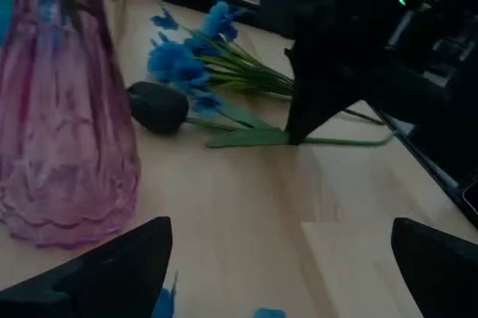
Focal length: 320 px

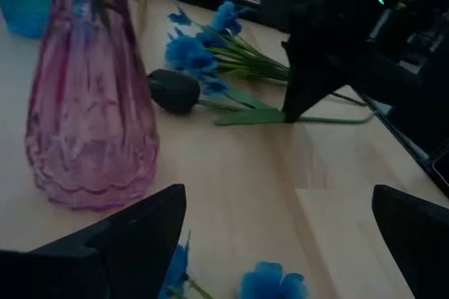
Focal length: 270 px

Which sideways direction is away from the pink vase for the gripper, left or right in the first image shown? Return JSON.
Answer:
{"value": "right"}
